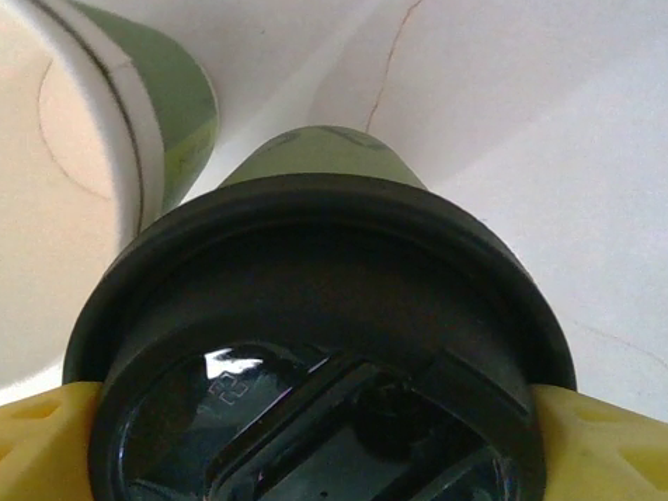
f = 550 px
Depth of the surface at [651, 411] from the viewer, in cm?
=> 26 cm
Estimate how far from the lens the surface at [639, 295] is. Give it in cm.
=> 24 cm
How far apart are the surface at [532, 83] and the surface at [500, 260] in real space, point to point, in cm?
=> 14 cm
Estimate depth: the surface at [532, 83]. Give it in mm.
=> 205 mm
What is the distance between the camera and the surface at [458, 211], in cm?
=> 9 cm
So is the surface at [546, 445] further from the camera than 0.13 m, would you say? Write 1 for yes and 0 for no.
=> 0
